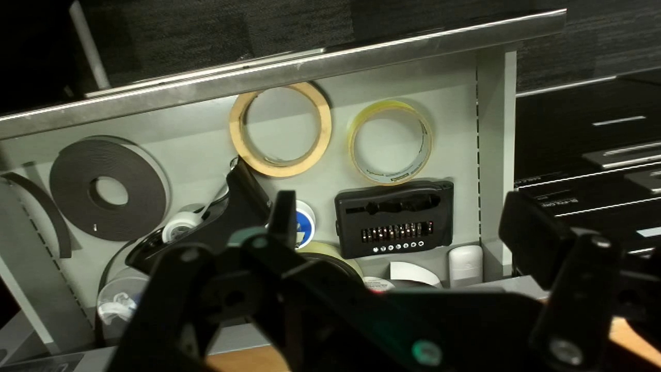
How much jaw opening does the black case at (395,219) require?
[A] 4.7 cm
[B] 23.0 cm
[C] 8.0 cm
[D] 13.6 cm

C

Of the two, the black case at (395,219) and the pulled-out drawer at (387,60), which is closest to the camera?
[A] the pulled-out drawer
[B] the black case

A

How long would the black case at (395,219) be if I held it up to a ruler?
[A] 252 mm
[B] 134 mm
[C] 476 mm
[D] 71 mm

B

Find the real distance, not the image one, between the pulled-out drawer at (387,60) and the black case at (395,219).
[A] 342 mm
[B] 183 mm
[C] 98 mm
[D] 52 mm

B

